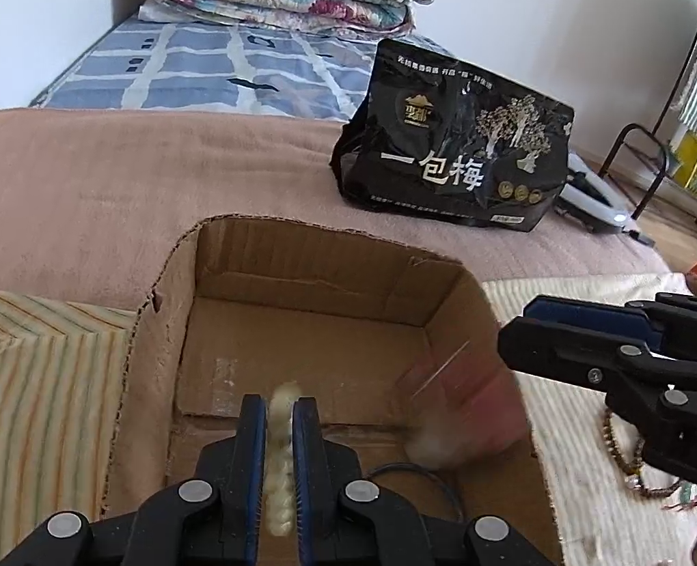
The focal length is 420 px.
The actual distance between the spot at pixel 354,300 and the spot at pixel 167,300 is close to 117 millimetres.
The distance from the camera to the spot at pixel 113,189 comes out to 301 millimetres.
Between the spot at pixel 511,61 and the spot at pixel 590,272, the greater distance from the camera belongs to the spot at pixel 511,61.
